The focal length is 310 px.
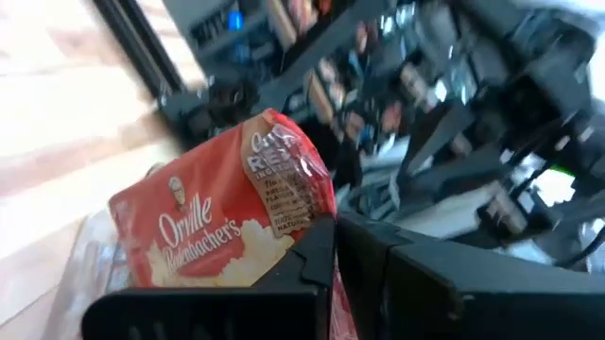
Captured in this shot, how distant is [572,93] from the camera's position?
25.2 centimetres

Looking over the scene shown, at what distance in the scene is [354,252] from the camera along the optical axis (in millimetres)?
70

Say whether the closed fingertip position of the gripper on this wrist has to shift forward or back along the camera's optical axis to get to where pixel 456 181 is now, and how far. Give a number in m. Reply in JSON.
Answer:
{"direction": "forward", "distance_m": 0.160}

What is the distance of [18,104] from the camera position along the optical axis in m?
0.313

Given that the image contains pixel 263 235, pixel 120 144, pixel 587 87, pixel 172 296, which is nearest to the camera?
pixel 172 296

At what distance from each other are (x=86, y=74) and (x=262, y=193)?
0.410m

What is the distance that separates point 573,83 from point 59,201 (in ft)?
1.593

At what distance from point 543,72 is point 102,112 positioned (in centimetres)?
48.8

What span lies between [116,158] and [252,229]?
34.3 cm

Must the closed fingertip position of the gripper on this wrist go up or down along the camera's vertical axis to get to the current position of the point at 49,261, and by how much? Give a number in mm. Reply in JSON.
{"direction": "down", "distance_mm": 61}

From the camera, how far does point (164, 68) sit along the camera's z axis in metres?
0.506

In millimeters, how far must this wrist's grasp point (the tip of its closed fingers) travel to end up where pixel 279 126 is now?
43

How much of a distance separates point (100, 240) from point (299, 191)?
0.305 metres

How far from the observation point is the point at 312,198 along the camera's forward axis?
11.4cm

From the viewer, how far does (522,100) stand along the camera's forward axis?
0.264m

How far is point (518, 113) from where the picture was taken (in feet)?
0.867

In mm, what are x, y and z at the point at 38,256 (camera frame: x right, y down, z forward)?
(-238, 74, 270)

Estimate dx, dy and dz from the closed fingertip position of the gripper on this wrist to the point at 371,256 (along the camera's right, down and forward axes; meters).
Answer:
(0.004, -0.001, -0.043)

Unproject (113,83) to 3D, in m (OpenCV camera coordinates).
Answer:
(-0.272, -0.127, 0.432)

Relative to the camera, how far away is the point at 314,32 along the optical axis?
1.503 feet

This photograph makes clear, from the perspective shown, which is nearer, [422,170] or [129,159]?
[422,170]

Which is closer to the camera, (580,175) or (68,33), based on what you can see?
(580,175)

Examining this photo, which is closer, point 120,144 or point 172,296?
point 172,296

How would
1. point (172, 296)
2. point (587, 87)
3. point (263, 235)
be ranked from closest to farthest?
point (172, 296) < point (263, 235) < point (587, 87)

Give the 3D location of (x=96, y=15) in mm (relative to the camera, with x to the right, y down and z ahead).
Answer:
(-311, -236, 452)

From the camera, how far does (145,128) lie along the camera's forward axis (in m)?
0.447

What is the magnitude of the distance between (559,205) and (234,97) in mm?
423
